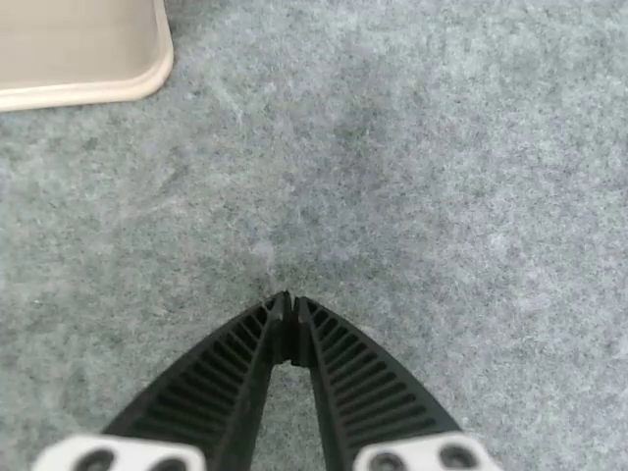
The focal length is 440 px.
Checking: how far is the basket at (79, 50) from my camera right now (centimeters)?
Roughly 12.7 cm from the viewpoint.
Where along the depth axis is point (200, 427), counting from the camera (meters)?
Maybe 0.084 m.
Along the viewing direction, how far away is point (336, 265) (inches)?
I'd estimate 5.9 in.
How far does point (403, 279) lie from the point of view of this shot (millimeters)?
Around 154 mm.
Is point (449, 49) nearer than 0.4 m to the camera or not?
yep
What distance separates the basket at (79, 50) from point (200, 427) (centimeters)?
Just about 10.8 cm.
